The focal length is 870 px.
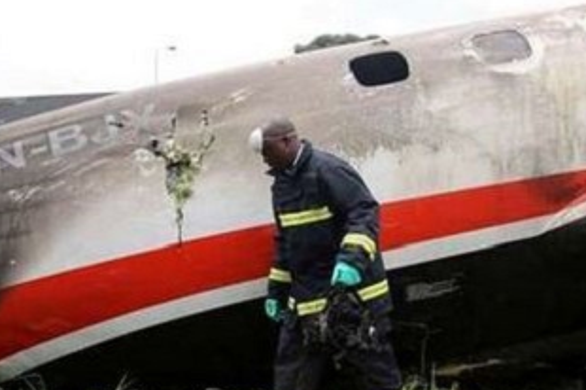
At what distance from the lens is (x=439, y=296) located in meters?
4.98

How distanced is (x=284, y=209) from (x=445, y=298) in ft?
3.60

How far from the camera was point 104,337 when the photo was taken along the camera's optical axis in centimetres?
504

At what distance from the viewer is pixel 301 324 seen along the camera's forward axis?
4.63m

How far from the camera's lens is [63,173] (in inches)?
210

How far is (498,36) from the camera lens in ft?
18.0

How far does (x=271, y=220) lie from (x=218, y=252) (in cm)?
35

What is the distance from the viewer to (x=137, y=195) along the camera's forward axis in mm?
5112

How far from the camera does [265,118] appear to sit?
17.4 feet

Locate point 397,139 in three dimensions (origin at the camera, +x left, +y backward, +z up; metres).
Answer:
(-0.61, -5.08, 0.32)

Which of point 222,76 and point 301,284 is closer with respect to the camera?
point 301,284

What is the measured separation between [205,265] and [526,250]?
1837 millimetres

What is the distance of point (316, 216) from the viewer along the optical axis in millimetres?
4636

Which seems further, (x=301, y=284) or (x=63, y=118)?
(x=63, y=118)

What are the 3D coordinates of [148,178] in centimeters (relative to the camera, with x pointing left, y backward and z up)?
(84, -515, 9)

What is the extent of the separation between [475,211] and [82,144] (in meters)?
2.43

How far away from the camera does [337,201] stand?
4582 millimetres

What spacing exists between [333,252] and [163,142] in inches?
52.1

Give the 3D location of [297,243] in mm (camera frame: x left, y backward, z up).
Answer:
(-27, -4666, -259)

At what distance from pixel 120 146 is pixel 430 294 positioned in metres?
2.07
